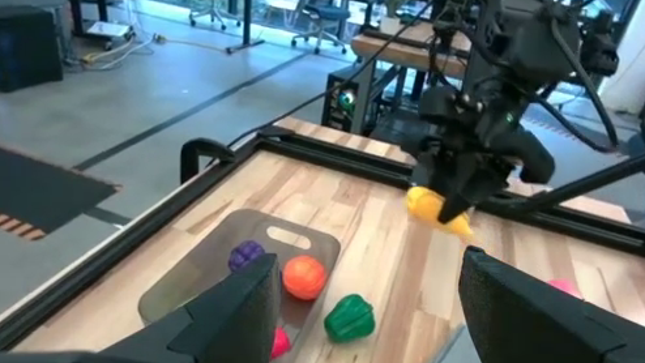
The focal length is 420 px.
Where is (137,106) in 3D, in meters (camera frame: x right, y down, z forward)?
(-1.356, -0.550, 3.134)

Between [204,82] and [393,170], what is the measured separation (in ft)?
10.78

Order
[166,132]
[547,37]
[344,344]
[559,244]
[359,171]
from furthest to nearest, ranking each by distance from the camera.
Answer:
[166,132] > [359,171] > [559,244] > [344,344] > [547,37]

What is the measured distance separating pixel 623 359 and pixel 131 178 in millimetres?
2464

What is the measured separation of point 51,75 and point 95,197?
1.82 meters

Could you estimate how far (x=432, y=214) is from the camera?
0.44m

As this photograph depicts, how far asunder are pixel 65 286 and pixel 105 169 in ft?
6.82

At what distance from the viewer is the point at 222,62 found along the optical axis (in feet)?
14.45

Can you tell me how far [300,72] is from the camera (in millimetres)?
4487

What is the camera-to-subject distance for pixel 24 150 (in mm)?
2378

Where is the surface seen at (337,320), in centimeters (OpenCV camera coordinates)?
(1.6, 14.8, 44.5)

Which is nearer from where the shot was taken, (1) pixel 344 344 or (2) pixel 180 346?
(2) pixel 180 346

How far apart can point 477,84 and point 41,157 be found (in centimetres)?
254.6

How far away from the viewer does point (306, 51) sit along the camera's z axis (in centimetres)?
521.9

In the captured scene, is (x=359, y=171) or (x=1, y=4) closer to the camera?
(x=359, y=171)

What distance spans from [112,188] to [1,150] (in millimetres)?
753

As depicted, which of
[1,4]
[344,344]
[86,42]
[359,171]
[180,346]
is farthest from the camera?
[86,42]

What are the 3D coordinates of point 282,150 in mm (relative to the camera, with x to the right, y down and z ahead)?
(-79, -60, 846)

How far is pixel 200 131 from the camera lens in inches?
114.49

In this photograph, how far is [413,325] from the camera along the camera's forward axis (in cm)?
49.6

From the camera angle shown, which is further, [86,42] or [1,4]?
[86,42]

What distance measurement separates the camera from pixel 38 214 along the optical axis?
6.254 ft

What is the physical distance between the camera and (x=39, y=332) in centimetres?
41.8
